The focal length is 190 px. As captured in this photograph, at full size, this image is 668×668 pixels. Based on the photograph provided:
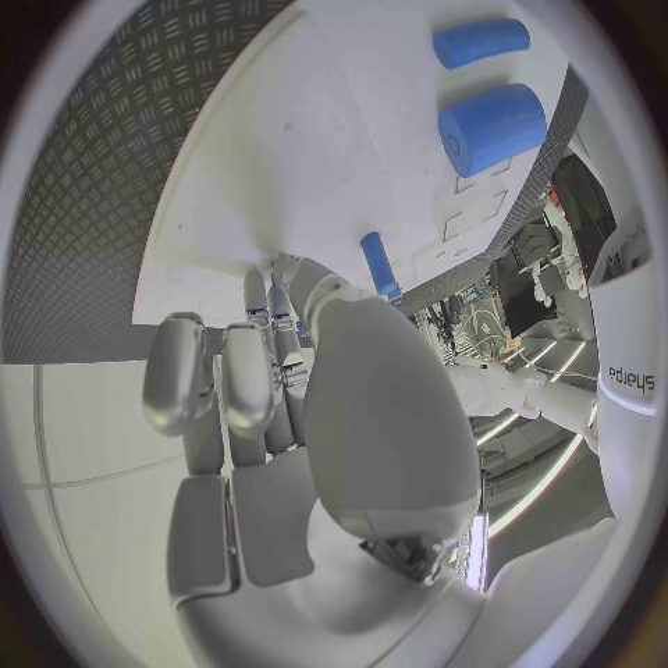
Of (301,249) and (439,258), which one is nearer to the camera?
(301,249)

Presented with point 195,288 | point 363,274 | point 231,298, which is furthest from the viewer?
point 363,274

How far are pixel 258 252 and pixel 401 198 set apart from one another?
0.375ft

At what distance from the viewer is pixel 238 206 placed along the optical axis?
9.0 cm

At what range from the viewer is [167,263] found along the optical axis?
0.333 ft

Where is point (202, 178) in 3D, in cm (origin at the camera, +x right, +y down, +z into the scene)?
(-6.1, -6.0, 6.7)

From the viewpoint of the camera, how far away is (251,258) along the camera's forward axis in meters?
0.13

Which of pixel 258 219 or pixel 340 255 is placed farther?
pixel 340 255

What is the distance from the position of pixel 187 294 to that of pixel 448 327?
34.00 inches

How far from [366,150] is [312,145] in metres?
0.03

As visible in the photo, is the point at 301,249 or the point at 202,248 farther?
the point at 301,249

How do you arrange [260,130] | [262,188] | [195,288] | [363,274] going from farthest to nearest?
[363,274] > [195,288] > [262,188] > [260,130]

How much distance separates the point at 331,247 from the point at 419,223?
0.09 metres

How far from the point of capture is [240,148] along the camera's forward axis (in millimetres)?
63

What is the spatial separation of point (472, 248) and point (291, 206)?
0.31 meters

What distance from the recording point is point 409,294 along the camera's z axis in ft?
1.32

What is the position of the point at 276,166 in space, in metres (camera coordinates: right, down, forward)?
(-0.026, -0.067, 0.078)

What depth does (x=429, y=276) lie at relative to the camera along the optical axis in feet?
1.05

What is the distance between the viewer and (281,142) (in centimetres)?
6.9

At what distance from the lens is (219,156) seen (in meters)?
0.06

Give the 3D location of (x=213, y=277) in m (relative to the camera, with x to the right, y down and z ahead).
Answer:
(-0.095, -0.037, 0.136)

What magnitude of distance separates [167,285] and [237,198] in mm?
94

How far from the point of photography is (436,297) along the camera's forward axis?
21.02 inches
